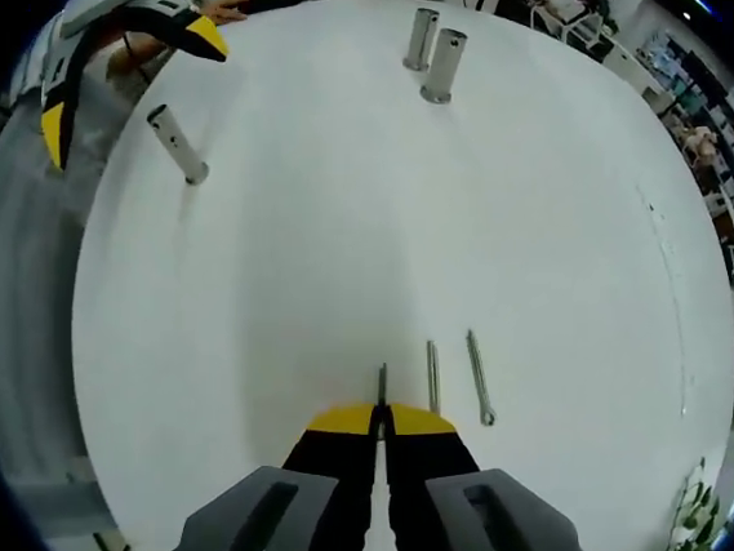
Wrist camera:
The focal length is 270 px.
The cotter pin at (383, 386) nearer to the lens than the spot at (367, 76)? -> Yep.
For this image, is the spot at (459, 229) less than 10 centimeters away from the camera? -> Nope.
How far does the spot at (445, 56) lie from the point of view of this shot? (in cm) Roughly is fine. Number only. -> 14
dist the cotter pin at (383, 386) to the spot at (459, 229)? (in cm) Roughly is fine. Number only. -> 9
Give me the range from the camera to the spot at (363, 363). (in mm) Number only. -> 124
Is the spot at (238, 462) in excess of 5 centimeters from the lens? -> Yep.
